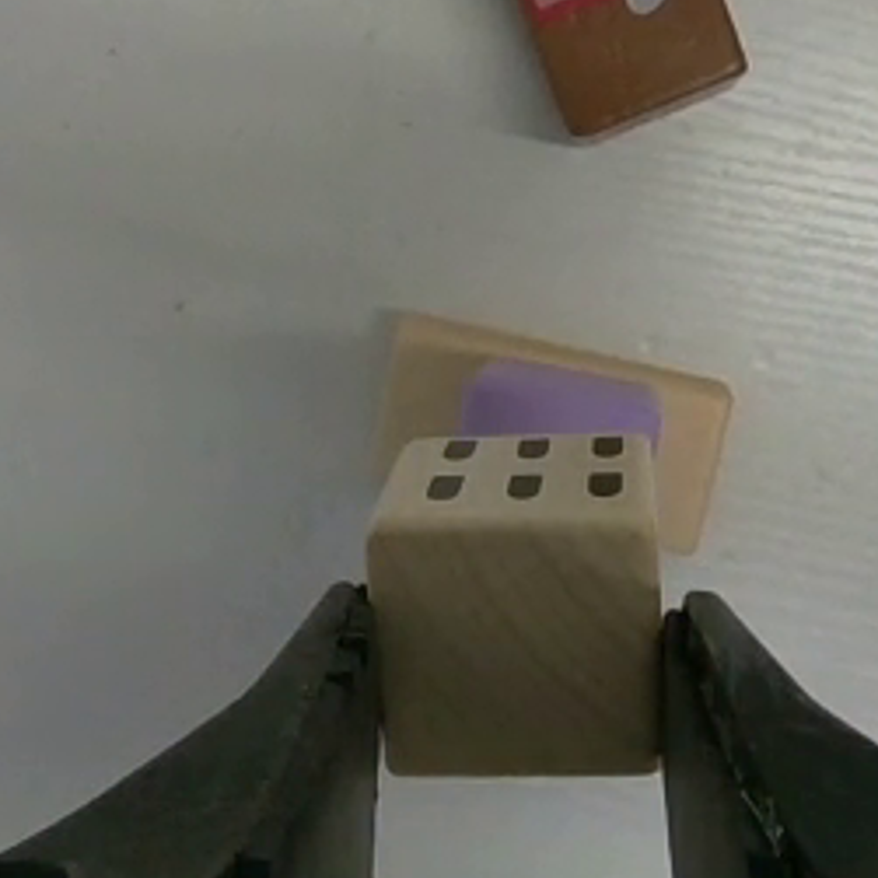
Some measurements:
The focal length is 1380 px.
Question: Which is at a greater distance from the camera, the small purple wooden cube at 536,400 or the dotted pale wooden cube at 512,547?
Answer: The small purple wooden cube.

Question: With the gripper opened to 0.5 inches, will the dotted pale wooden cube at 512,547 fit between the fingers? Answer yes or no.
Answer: no

